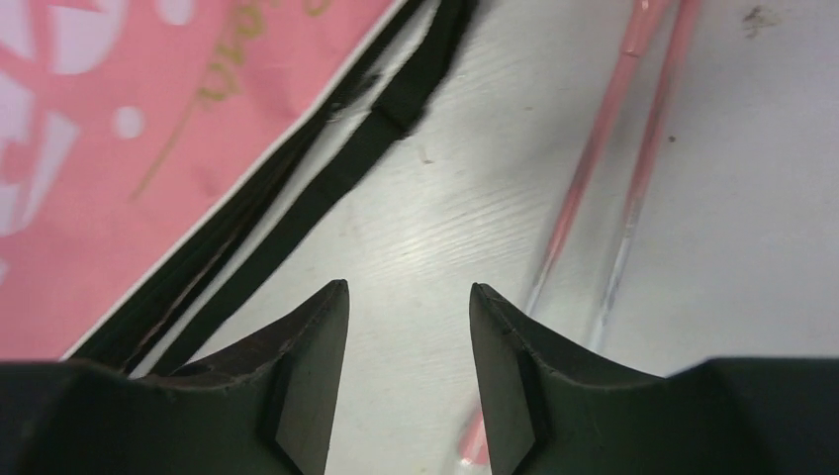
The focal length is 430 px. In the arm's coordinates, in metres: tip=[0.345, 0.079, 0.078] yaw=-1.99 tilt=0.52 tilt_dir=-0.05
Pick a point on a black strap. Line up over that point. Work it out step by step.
Black strap: pixel (397, 109)
Spot straight below the gripper: (442, 213)
Error right in the image ≈ -0.023 m
Error up in the image ≈ 0.052 m
Image right, in the arm's axes = (cos(yaw), sin(yaw)) = (cos(-1.99), sin(-1.99)) = (-0.407, -0.913)
Image up, in the arm's axes = (-sin(yaw), cos(yaw)) = (0.913, -0.407)
Move = error right × image right + error up × image up = -0.023 × (-0.407, -0.913) + 0.052 × (0.913, -0.407) = (0.057, 0.000) m
Target = tip + move = (0.345, 0.079) + (0.057, 0.000) = (0.402, 0.079) m
Distance to move = √(0.057² + 0.000²) = 0.057 m
Lined up already (within 0.02 m)? 0.057 ≥ 0.02, so no
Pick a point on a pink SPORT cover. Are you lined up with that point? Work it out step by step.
Pink SPORT cover: pixel (155, 88)
Spot straight below the gripper: (442, 213)
Error right in the image ≈ -0.158 m
Error up in the image ≈ 0.060 m
Image right, in the arm's axes = (cos(yaw), sin(yaw)) = (cos(-1.99), sin(-1.99)) = (-0.407, -0.913)
Image up, in the arm's axes = (-sin(yaw), cos(yaw)) = (0.913, -0.407)
Move = error right × image right + error up × image up = -0.158 × (-0.407, -0.913) + 0.060 × (0.913, -0.407) = (0.119, 0.120) m
Target = tip + move = (0.345, 0.079) + (0.119, 0.120) = (0.464, 0.199) m
Distance to move = √(0.119² + 0.120²) = 0.169 m
Lined up (within 0.02 m)? 0.169 ≥ 0.02, so no
